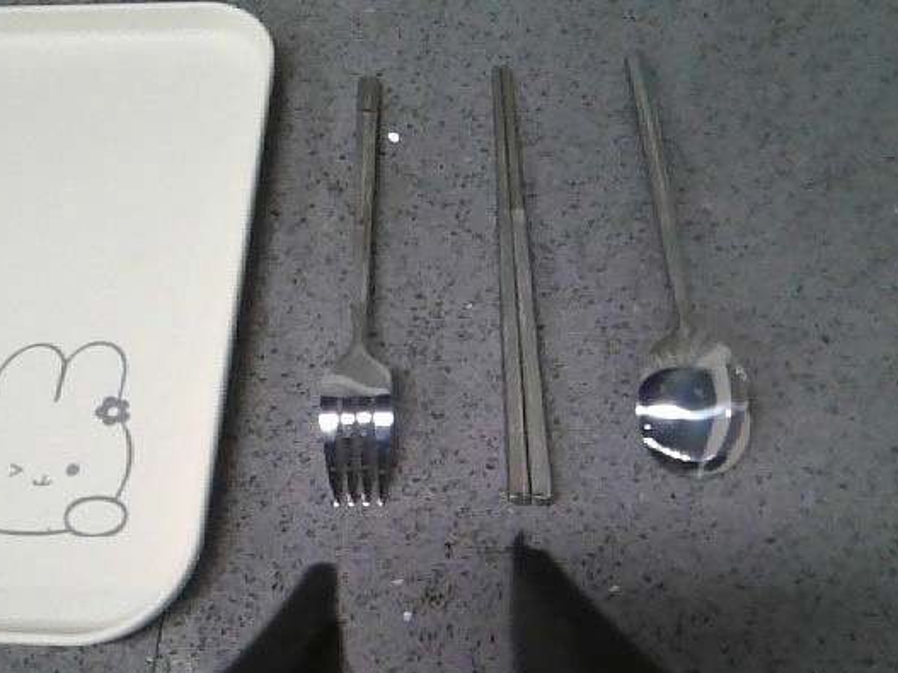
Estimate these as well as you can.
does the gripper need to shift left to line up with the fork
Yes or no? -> yes
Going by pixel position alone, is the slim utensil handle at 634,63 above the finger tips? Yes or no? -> yes
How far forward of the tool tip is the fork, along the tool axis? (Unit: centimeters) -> roughly 15.8cm
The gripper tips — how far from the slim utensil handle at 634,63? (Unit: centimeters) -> roughly 29.4cm
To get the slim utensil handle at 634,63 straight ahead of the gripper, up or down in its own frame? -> up
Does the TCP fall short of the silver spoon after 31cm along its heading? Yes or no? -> no
